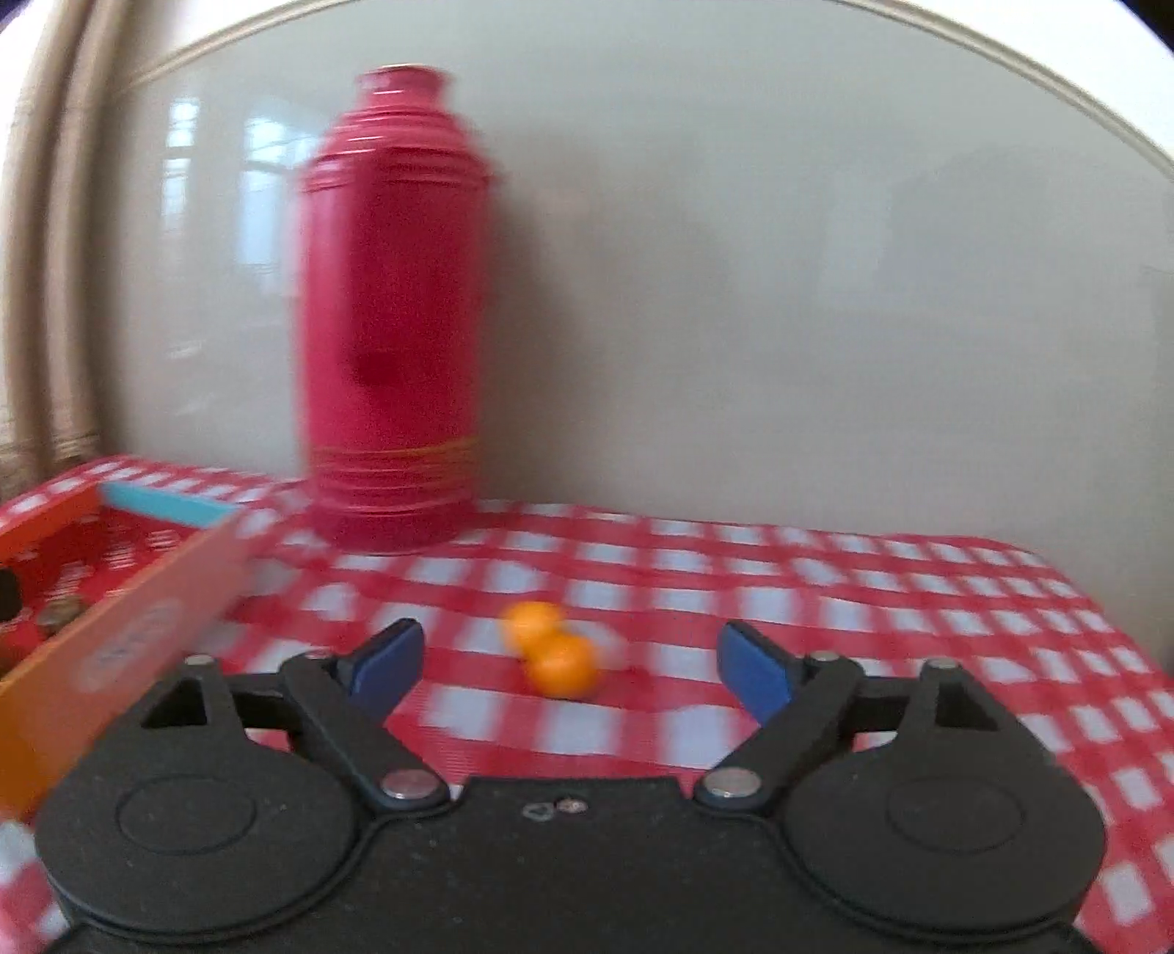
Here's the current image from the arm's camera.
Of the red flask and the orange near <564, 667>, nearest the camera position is the orange.
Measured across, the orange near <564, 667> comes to 3.4 centimetres.
